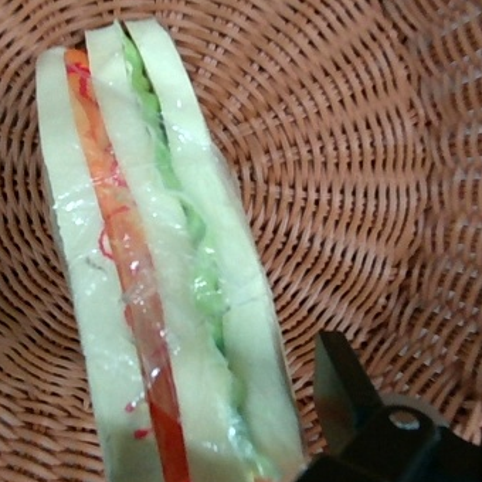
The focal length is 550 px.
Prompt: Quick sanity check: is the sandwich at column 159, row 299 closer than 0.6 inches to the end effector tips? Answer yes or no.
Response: No.

